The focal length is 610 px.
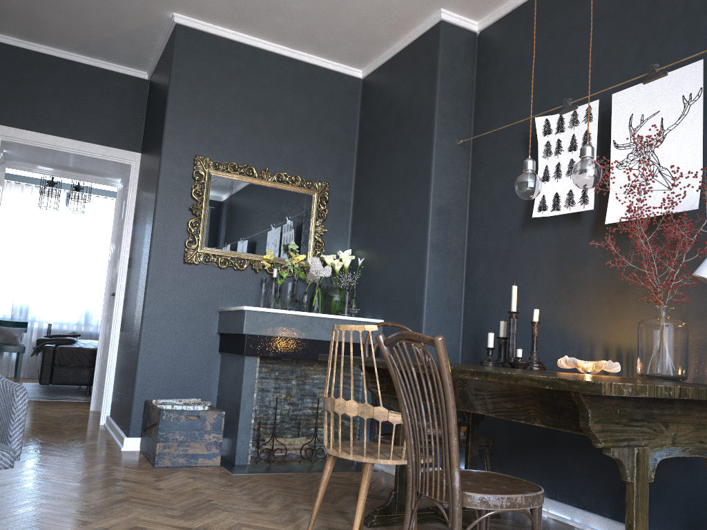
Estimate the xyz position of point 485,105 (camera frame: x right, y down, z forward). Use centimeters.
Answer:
(86, -110, 399)

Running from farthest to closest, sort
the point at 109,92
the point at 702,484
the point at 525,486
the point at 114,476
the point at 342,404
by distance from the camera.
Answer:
the point at 109,92, the point at 114,476, the point at 702,484, the point at 342,404, the point at 525,486

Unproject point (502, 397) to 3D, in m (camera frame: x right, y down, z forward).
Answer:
(0.50, 0.41, 2.06)

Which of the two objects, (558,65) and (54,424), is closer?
(558,65)

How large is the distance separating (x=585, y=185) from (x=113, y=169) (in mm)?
4566

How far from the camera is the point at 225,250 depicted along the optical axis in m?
4.34

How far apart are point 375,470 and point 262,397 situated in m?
1.00

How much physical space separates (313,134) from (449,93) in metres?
1.20

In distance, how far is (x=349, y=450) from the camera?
2.33 m

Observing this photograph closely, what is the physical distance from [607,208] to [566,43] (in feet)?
3.41

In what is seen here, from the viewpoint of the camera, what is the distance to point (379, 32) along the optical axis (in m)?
4.34

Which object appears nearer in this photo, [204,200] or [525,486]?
[525,486]

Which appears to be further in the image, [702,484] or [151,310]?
[151,310]

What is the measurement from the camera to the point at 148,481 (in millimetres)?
3169

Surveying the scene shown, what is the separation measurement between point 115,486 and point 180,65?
2.84m

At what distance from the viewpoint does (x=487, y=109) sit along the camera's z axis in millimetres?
3962

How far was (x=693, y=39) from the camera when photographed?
2.71m

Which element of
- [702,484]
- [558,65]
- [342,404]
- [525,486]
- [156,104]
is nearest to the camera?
[525,486]

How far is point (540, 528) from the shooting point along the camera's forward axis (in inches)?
67.9

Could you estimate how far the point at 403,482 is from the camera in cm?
275

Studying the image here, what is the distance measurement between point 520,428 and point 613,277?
0.99 metres

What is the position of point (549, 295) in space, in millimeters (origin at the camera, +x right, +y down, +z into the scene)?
(1054, 109, 3284)

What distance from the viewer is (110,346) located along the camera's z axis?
5.02 m
